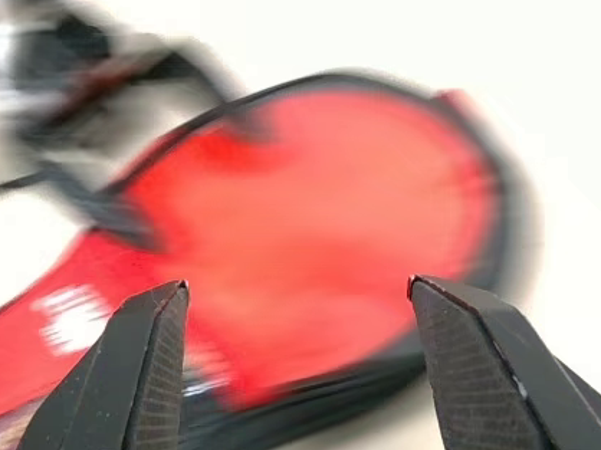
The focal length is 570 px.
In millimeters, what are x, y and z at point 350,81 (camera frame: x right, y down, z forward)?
(24, -73, 294)

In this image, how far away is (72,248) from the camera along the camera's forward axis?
25.2 centimetres

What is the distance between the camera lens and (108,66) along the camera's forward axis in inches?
10.80

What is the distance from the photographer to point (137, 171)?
26.5cm

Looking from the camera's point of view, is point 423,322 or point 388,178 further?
point 388,178

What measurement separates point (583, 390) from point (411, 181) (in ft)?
0.618

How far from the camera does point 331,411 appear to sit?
0.202 metres

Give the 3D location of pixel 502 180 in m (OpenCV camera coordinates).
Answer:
(0.084, -0.019, 0.249)

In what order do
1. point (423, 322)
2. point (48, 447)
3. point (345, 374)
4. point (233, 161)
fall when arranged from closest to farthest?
point (48, 447)
point (423, 322)
point (345, 374)
point (233, 161)

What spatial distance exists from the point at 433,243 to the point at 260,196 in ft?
0.252

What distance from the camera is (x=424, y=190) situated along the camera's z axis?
250mm

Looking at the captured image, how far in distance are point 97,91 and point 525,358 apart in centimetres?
25.7

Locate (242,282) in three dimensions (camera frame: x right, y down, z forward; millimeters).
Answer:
(-24, 23, 228)

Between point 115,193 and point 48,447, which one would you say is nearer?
point 48,447

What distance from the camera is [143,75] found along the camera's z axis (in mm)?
300

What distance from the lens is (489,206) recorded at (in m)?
0.242

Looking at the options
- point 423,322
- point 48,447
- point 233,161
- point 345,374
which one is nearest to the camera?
point 48,447

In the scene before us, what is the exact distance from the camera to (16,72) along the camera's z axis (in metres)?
0.247

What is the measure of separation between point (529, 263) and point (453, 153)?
0.193ft

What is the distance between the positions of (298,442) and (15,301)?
0.140 meters

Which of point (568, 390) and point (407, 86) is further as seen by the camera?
point (407, 86)

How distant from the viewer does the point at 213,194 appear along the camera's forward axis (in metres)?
0.257
